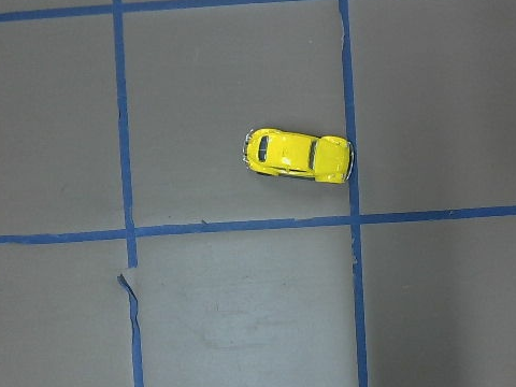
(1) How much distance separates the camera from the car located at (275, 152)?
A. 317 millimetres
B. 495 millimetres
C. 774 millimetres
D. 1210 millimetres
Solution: B
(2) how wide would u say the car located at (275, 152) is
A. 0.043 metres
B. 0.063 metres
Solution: A
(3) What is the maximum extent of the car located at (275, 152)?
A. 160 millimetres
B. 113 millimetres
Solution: B
